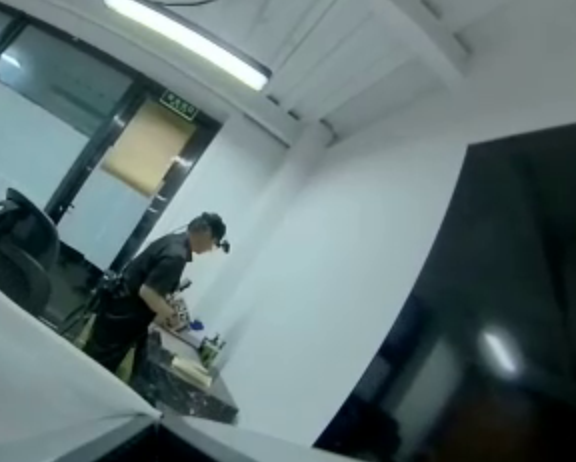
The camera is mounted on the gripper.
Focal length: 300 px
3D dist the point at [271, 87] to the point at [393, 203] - 1.66 m
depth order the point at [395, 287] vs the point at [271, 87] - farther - The point at [271, 87]
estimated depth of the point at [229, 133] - 2.67 m
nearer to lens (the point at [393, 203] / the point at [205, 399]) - The point at [205, 399]
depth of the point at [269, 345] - 1.48 m
